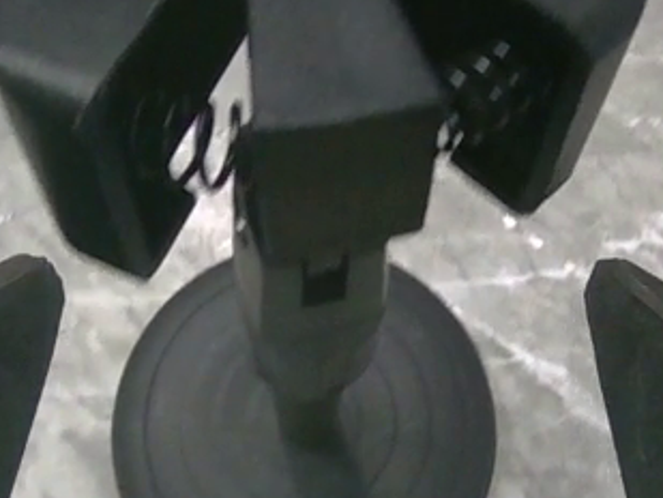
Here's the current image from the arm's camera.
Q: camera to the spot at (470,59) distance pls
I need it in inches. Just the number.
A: 3.0
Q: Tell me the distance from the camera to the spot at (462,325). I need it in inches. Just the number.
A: 11.5
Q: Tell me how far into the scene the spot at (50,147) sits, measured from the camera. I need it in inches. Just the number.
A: 2.7
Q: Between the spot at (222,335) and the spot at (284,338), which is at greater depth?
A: spot at (222,335)
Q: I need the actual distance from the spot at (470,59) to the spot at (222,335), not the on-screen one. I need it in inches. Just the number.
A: 8.2
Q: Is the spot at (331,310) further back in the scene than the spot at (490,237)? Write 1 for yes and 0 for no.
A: 0
